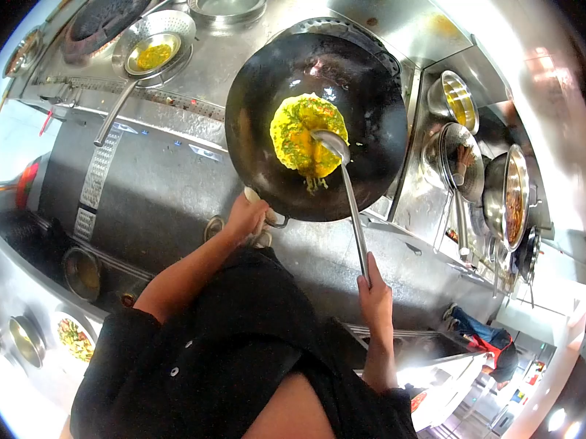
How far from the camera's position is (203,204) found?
1.316 meters

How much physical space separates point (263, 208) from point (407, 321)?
6.794ft

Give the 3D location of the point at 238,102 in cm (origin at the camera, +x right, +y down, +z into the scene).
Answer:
(-11.7, -25.7, 43.4)

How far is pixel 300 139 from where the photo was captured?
0.610m

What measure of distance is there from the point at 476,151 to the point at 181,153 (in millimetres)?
1566

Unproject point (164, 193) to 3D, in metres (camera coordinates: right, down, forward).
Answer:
(-0.796, -0.173, 1.237)

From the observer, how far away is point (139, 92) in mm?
536

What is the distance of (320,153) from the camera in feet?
2.056

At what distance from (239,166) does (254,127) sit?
0.114 metres

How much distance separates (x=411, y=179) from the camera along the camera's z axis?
29.68 inches

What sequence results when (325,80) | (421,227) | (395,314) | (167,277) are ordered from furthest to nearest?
(395,314)
(421,227)
(325,80)
(167,277)

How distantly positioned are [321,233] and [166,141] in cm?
120.9

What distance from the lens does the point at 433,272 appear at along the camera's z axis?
1.942 m

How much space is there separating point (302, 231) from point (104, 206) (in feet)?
4.569

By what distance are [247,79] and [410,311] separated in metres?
2.261

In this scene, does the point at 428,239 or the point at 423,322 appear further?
the point at 423,322

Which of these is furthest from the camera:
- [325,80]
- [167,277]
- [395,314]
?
[395,314]

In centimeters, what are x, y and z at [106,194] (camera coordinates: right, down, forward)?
(-124.6, -19.4, 111.9)

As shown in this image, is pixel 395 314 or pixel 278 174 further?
pixel 395 314

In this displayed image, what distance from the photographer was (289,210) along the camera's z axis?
55.4 centimetres

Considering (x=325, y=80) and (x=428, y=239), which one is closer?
(x=325, y=80)

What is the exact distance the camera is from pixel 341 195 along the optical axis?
62.6cm

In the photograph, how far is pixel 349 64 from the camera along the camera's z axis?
1.593 feet
